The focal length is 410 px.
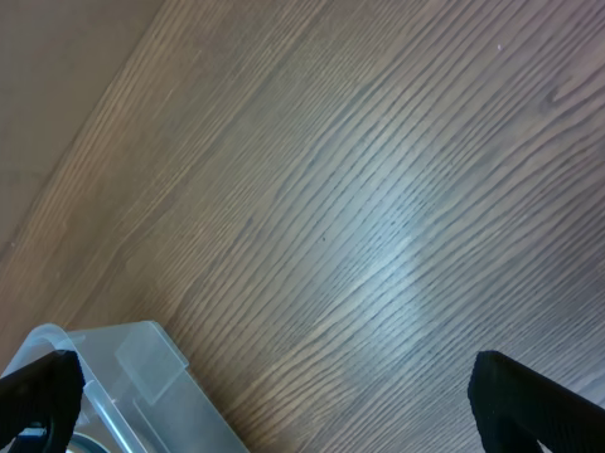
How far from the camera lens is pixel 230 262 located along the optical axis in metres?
0.418

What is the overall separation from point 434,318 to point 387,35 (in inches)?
9.83

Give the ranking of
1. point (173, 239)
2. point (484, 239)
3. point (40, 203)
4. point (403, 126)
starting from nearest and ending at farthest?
point (484, 239), point (403, 126), point (173, 239), point (40, 203)

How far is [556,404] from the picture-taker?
0.069 metres

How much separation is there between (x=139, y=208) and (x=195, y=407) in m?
0.228

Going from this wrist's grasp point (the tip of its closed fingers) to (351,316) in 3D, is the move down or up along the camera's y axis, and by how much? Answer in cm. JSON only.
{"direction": "down", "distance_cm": 4.7}

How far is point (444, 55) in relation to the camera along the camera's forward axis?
351 mm

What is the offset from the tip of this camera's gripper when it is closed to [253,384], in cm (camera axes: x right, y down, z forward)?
(-4.1, 12.4, 31.3)

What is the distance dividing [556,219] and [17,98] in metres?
0.520

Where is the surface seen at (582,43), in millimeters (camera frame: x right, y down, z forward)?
(208, -137, 319)

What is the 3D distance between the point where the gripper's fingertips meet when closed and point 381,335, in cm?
28.9

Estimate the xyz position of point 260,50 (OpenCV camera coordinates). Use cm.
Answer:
(-4.3, -17.7, 40.8)

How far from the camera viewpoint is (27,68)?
0.397 metres

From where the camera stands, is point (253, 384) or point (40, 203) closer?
point (253, 384)

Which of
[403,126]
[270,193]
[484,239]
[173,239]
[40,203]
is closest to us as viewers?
[484,239]

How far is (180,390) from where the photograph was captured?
0.430 m

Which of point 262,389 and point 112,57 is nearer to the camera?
point 262,389

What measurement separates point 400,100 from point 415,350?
0.710 ft

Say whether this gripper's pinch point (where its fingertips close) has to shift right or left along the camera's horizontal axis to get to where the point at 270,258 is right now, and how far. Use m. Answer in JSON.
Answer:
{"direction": "left", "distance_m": 0.024}

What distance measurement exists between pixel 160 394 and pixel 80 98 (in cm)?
35.0

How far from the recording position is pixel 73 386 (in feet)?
0.296

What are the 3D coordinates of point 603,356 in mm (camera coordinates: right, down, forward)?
(218, 95, 313)

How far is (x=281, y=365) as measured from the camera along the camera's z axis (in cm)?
39.8

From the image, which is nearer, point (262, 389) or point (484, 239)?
point (484, 239)

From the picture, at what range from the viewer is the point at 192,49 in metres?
0.436

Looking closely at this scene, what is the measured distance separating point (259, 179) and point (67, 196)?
0.891 feet

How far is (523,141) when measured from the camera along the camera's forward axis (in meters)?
0.331
